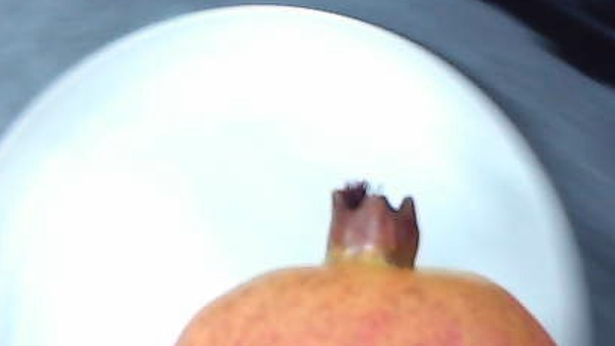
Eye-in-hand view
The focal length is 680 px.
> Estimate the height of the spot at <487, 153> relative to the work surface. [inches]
0.9 inches
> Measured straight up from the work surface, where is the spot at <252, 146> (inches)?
0.0 inches
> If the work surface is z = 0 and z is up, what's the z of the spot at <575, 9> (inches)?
0.9 inches
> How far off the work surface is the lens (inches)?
8.7 inches
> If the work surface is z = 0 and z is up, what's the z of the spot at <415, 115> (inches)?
0.7 inches
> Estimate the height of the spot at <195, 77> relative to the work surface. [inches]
0.6 inches
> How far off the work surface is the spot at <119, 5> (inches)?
0.0 inches
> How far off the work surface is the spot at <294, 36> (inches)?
0.9 inches
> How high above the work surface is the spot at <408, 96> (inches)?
0.8 inches
